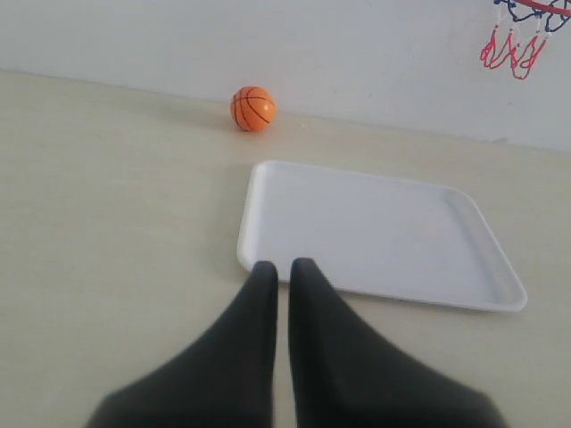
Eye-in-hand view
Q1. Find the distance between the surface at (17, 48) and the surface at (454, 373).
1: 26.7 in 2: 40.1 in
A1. 1

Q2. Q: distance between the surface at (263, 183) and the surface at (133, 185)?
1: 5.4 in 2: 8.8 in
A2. 1

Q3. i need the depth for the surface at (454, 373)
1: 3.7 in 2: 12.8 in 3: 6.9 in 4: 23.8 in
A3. 2

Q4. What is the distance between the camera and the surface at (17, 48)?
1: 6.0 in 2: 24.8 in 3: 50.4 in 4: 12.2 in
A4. 2

